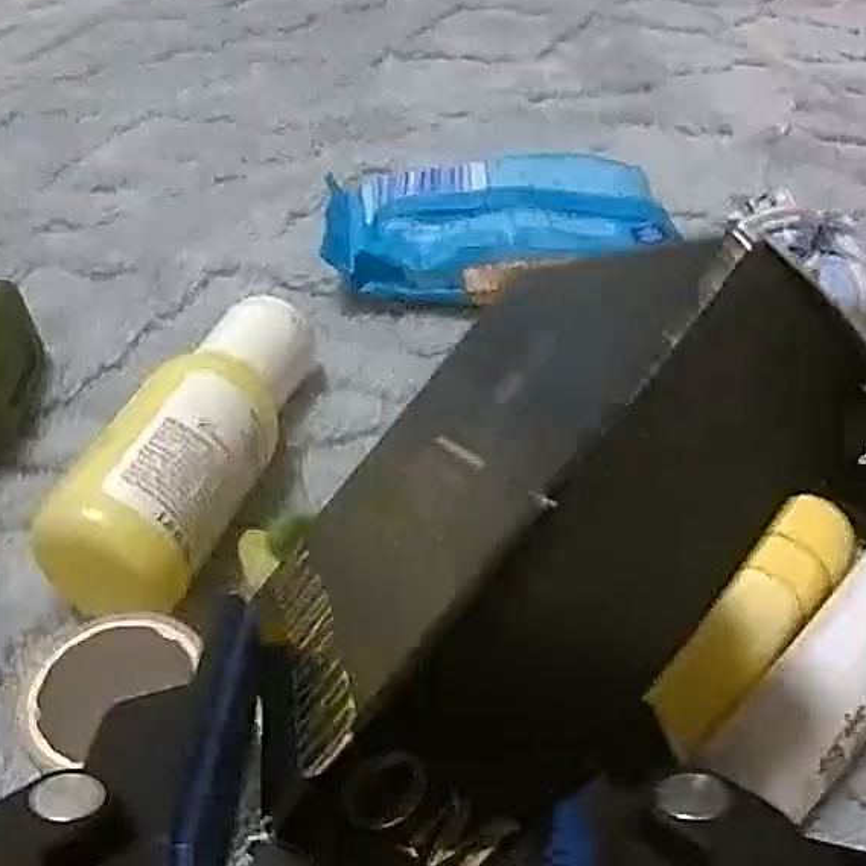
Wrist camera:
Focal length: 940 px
For the yellow bottle at [171, 457] to be kept by the crop, which half of the frame should be trimmed off, right or left?
right
If I flick the yellow bottle at [171, 457] sideways toward whichever left-or-right border of the image is closest, does it go left or right?
left
